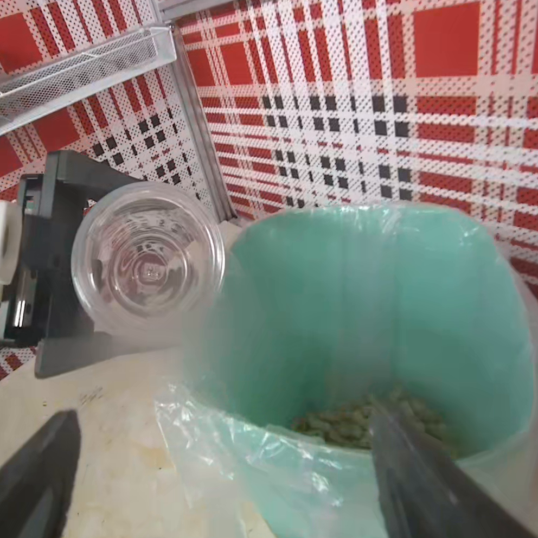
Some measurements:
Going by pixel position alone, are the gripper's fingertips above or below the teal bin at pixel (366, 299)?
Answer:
below
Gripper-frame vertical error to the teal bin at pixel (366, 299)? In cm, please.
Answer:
down by 13.1 centimeters
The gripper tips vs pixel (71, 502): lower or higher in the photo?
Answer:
higher
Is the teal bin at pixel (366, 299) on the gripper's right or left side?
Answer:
right
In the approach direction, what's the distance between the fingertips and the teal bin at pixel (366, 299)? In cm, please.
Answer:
23.7 centimeters
